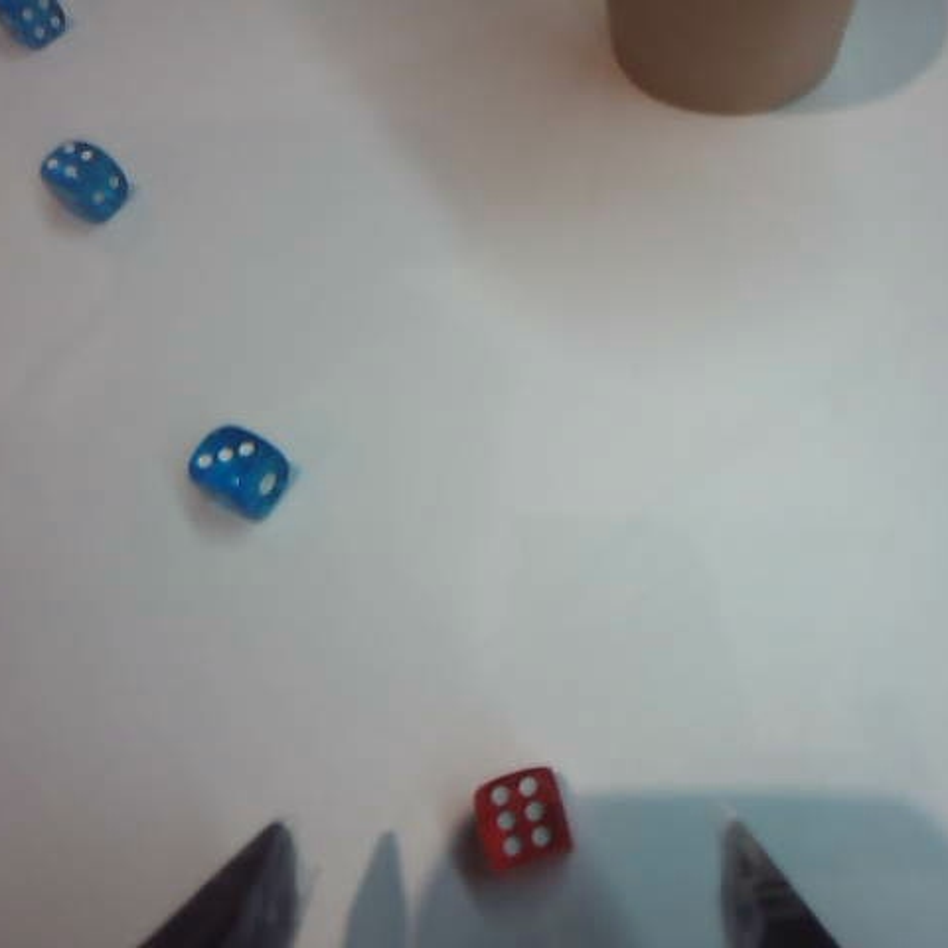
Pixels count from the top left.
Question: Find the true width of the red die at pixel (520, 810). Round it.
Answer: Best guess: 1 centimetre.

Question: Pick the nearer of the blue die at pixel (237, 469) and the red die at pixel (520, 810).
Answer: That would be the red die.

